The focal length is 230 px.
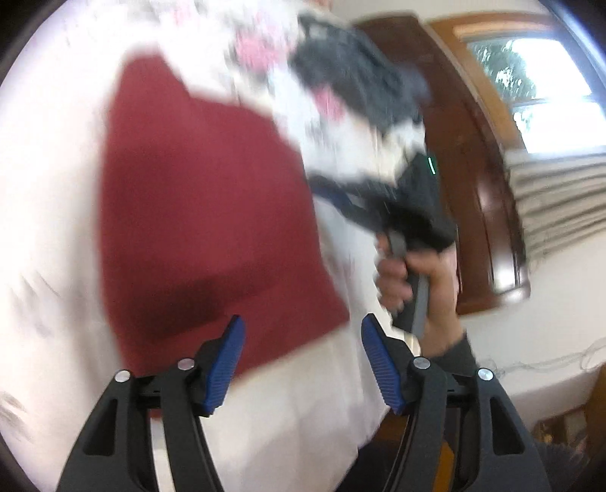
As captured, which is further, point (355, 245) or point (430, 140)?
point (430, 140)

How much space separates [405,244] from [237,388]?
0.218 m

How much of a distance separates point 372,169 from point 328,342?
1.491 ft

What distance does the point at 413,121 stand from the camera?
2.437ft

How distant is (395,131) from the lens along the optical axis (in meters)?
0.659

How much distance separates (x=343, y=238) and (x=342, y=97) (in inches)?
16.96

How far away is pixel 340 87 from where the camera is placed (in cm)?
48.4

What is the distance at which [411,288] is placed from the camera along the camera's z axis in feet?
0.729

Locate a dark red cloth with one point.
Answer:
(205, 212)

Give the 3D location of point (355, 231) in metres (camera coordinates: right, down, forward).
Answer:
(0.092, -0.048, 0.410)

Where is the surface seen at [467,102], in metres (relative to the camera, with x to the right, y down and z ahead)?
(0.803, -0.765, 0.726)

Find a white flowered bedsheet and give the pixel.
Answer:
(49, 189)

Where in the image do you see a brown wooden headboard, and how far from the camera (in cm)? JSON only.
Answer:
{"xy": [466, 151], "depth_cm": 78.8}

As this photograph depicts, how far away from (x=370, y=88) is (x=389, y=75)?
0.177 m

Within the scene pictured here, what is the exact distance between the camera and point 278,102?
12.34 inches

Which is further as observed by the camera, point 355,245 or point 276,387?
point 355,245

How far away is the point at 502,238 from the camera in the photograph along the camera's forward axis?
0.776 meters

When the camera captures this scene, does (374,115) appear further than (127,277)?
Yes

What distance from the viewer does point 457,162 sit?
0.815 meters

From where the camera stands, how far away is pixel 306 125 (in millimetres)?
357

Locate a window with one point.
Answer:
(549,87)

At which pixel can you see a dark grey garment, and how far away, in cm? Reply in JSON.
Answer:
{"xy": [360, 72], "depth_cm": 48.3}
